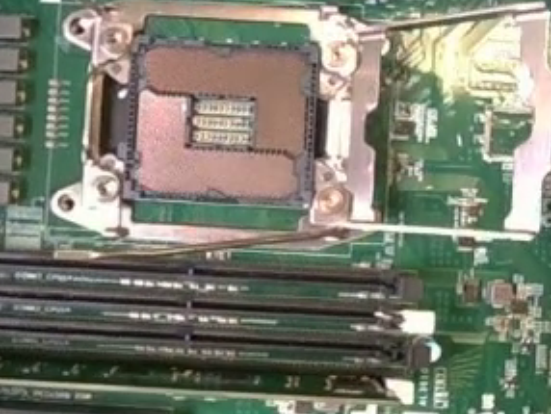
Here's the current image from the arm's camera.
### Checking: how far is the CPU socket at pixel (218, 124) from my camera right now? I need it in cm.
24 cm

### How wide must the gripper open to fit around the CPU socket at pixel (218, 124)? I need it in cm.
6 cm

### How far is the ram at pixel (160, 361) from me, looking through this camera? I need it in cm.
24 cm

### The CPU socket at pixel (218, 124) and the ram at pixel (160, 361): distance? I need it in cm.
8 cm

